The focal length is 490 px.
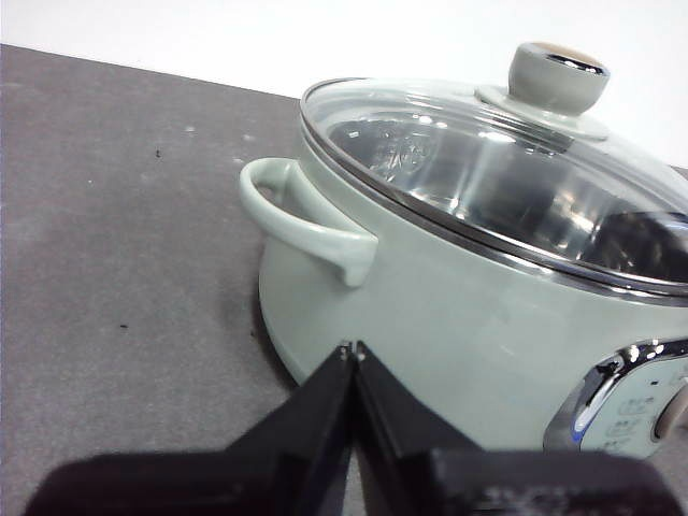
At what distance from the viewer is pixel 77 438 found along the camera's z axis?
0.22 meters

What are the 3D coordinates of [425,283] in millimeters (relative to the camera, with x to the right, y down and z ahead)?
(28, 10, 188)

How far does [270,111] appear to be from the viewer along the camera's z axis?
65.3cm

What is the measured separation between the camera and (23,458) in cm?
20.8

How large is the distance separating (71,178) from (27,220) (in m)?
0.07

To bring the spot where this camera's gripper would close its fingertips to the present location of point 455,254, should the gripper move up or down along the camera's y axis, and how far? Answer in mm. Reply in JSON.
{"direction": "up", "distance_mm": 29}

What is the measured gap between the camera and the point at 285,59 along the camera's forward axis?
28.80 inches

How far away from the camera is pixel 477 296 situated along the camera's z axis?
0.596ft

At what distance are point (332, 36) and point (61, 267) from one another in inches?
21.88

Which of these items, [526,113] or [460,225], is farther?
[526,113]

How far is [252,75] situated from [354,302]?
2.033ft

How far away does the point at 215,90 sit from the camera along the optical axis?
669 millimetres

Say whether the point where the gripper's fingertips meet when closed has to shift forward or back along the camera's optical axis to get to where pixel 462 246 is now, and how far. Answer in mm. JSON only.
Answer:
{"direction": "forward", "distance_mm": 44}

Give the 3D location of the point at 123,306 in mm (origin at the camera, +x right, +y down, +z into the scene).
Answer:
(-137, 29, 294)

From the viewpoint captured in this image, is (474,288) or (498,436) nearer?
(474,288)

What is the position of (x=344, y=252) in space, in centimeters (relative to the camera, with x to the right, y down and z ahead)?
(-0.3, -0.3, 19.2)

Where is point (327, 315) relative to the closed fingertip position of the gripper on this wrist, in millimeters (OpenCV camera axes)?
(-11, -1, 89)

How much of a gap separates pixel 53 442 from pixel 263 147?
39.1 cm

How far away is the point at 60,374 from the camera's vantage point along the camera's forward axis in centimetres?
24.6

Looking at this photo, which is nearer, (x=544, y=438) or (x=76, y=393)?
(x=544, y=438)

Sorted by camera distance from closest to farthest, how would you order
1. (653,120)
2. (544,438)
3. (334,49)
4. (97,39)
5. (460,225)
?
1. (460,225)
2. (544,438)
3. (97,39)
4. (334,49)
5. (653,120)

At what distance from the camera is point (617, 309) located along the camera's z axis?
7.01 inches

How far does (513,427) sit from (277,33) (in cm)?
66.4

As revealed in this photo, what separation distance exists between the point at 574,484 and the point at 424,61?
79.9cm

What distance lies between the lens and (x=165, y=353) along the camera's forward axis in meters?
0.27

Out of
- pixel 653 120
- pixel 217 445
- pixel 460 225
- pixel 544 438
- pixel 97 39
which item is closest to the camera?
pixel 460 225

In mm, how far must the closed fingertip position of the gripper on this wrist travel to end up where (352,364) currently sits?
19
